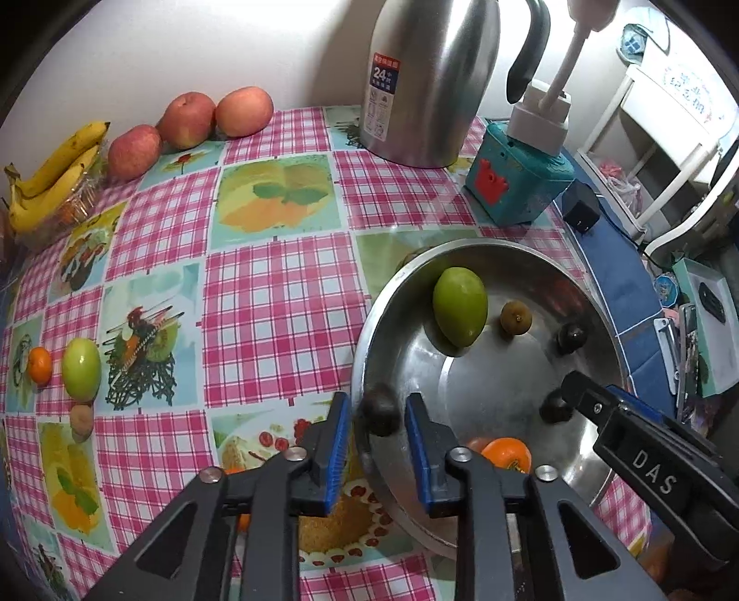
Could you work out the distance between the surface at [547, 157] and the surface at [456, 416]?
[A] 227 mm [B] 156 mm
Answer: A
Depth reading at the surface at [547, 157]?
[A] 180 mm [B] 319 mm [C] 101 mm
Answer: A
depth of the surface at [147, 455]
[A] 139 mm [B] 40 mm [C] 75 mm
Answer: A
